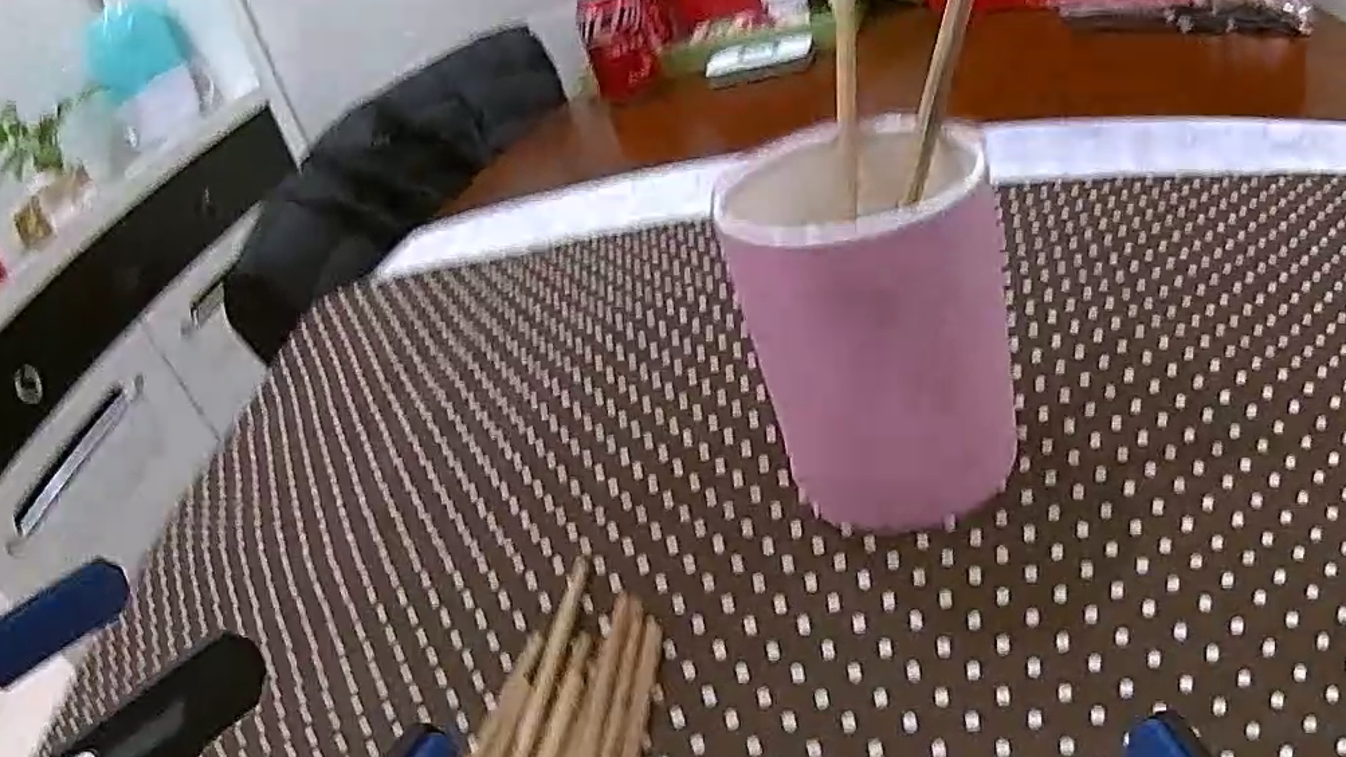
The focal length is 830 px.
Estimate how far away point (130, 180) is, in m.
0.86
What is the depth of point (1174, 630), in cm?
22.0
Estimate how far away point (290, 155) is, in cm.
116.8
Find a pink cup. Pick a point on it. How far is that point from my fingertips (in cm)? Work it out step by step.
Where the fingertips would meet: at (802, 720), depth ~ 12.9 cm
Pink cup: at (875, 320), depth ~ 21.6 cm
Ahead = object depth - fingertip depth = 21.6 - 12.9 = 8.7 cm
Right of the fingertips ~ 2.0 cm
Down from the fingertips ~ -8.2 cm
Total distance = sqrt(ahead**2 + right**2 + down**2) = sqrt(8.7**2 + 2.0**2 + (-8.2)**2) = 12.1 cm
